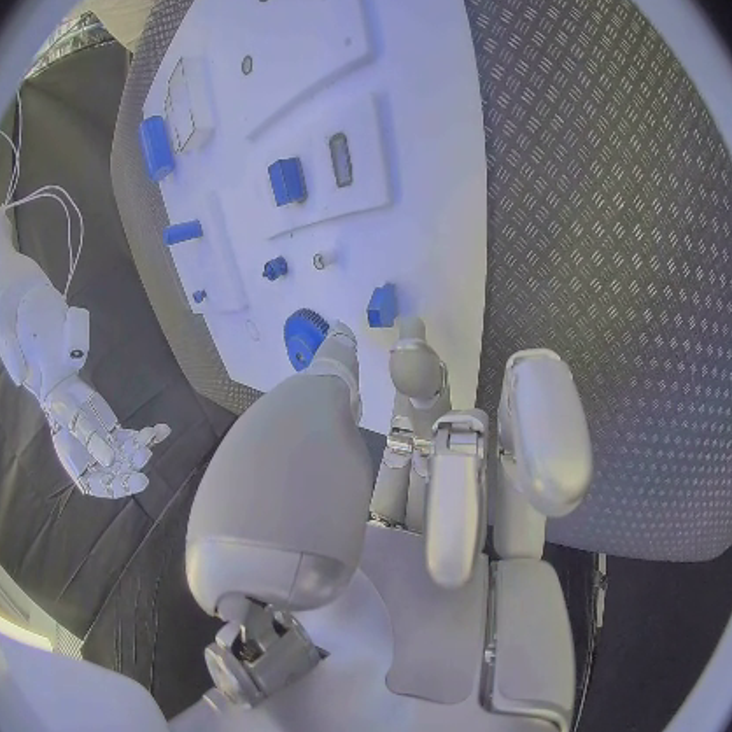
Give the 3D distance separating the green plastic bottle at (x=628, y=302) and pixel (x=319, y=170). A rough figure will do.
Can't see any green plastic bottle

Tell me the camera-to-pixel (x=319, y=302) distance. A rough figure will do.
193 mm

